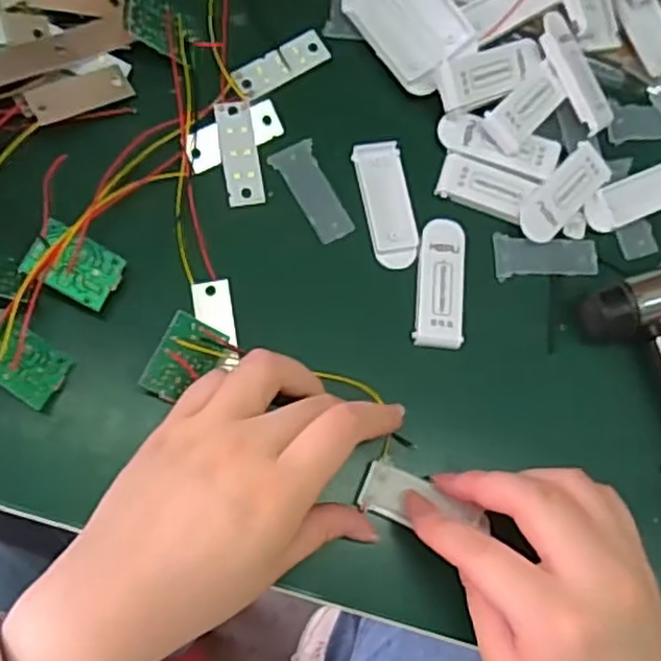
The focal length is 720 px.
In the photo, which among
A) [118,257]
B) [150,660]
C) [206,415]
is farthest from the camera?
[118,257]

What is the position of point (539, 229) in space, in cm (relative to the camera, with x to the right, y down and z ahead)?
(9.3, -4.4, 33.8)

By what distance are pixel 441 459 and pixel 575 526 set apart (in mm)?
69

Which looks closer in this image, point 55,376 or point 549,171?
point 55,376

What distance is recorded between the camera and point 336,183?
1.112 feet

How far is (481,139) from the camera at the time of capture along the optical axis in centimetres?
35.1

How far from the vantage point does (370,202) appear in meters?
0.34

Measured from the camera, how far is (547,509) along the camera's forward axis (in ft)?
0.86

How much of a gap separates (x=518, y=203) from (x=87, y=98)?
0.20 meters

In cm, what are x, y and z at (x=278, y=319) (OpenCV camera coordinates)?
(-2.4, -0.4, 31.9)

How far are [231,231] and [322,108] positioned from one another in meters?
0.07

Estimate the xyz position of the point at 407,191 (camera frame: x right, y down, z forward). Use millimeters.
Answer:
(34, -61, 339)

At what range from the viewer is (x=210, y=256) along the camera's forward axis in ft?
1.04

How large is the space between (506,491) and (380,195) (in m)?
0.14

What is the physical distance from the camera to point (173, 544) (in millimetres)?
240

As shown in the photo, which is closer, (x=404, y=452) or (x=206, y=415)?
(x=206, y=415)

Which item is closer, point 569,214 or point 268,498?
point 268,498

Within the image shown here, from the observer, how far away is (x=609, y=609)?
23.9cm

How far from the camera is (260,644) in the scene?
3.225 feet

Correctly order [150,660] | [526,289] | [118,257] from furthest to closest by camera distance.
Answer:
[526,289]
[118,257]
[150,660]

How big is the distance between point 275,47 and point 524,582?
0.26m

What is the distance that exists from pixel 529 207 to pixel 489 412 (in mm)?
95

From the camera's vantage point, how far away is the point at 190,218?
321 millimetres
